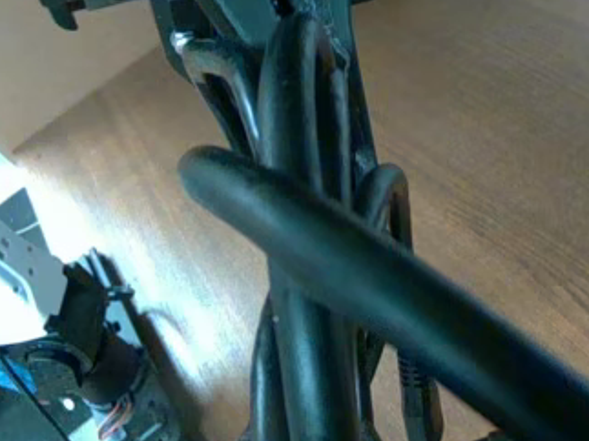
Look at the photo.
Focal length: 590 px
Estimate the camera's range to the spot at <57, 115>. [metres] Just the number.
0.978
Do you think the spot at <66, 51> or the spot at <197, 310> is closer to the camera?
spot at <197, 310>
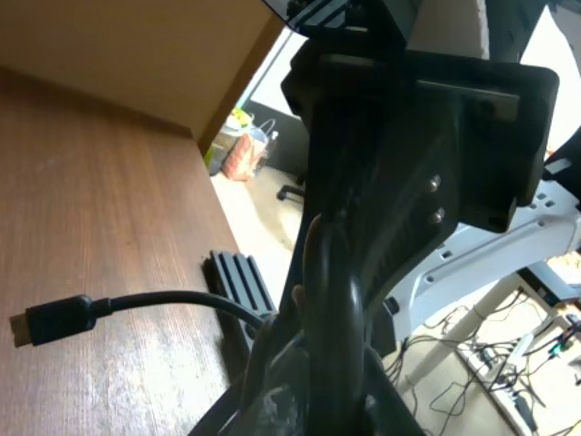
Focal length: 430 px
Estimate the camera's range to the spot at <171, 410>. [metres] Just the number.
0.382
Do you think the spot at <164, 335> or the spot at <253, 283> is closer to the camera?
spot at <164, 335>
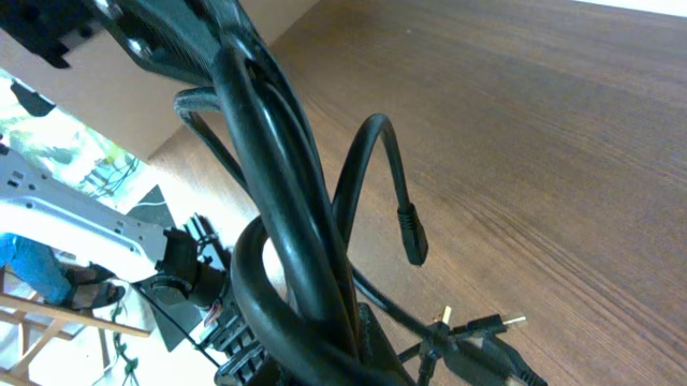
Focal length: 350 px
Estimate the camera's range to the spot at <392, 285>. [metres] Just the number.
0.471
Do you think the spot at <46, 85> or the spot at <194, 283> is closer to the camera?
spot at <194, 283>
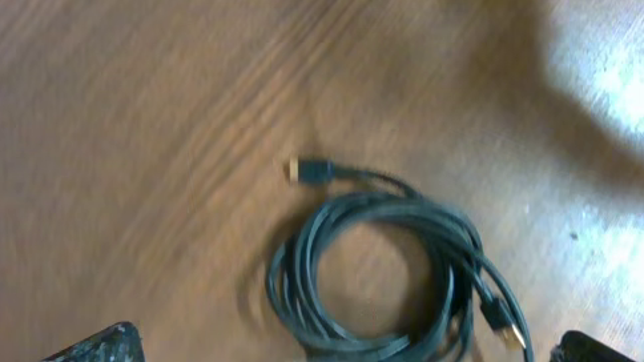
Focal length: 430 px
Estimate the camera's range to the spot at <274, 210>. [metres] Just the number.
0.287
